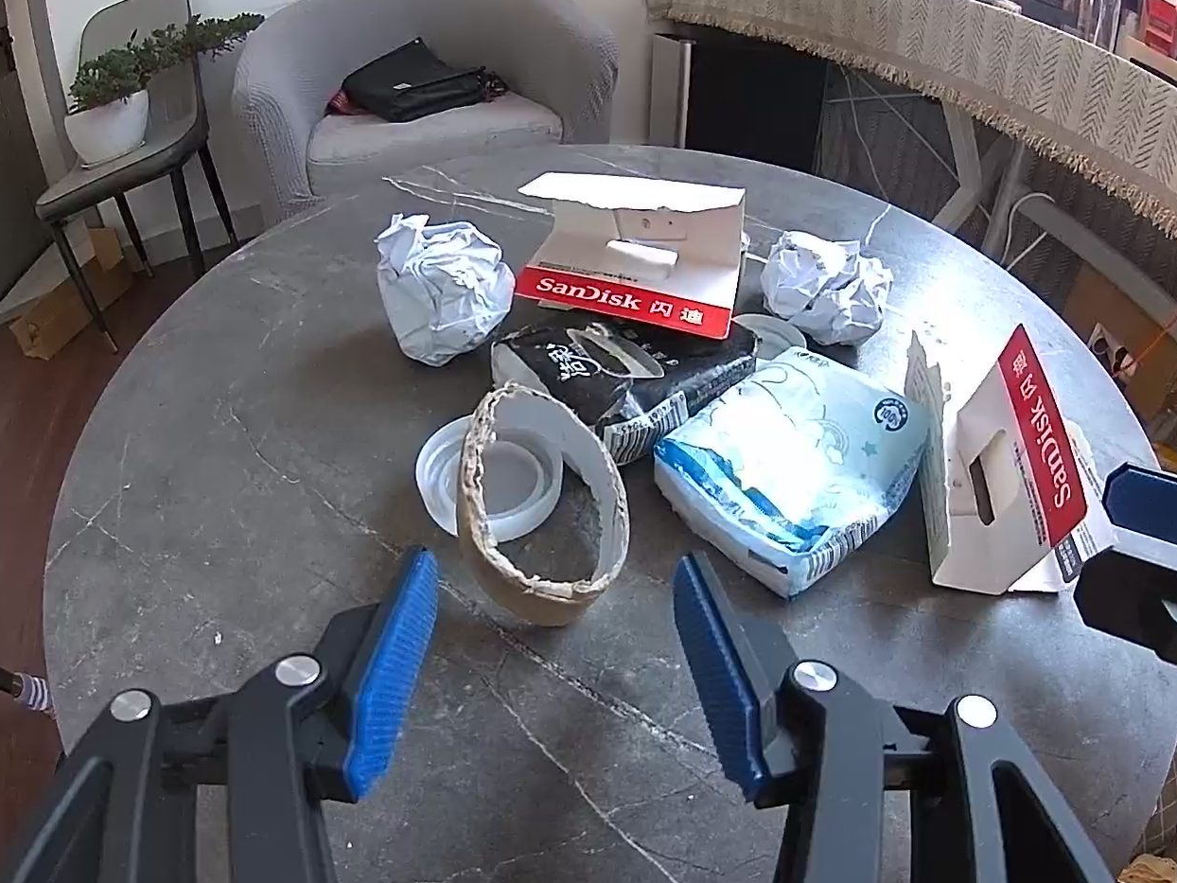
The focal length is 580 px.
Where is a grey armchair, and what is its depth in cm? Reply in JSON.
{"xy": [557, 57], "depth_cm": 96.7}
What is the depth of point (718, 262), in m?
0.204
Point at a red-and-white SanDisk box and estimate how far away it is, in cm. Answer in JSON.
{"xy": [641, 249], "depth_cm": 21.5}
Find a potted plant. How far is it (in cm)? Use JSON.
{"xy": [111, 104], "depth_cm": 84.7}
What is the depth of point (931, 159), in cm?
112.2
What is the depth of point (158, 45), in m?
0.889
